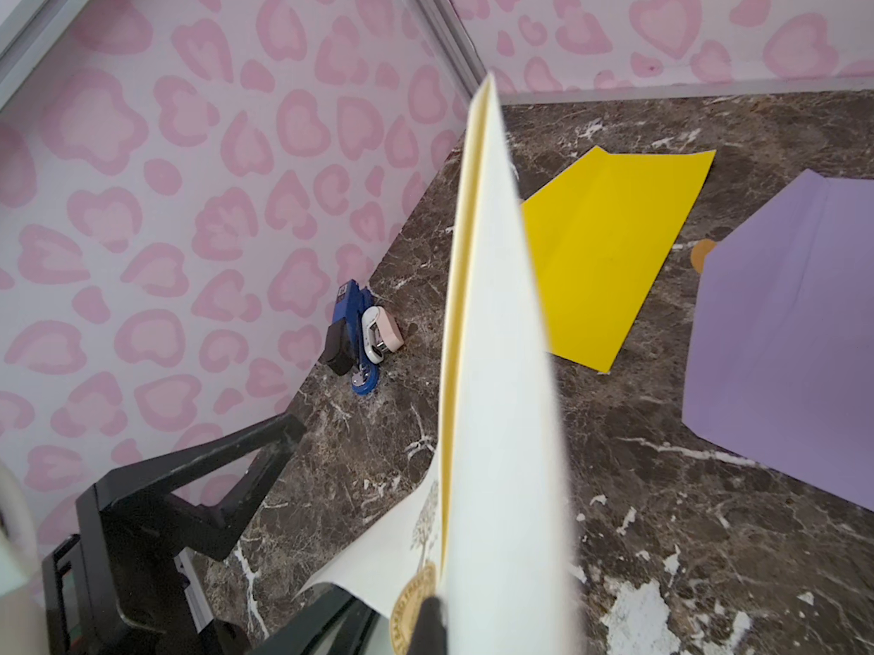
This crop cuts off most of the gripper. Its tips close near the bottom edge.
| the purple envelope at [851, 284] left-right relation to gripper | Right. |
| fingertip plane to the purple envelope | 25.5 cm. |
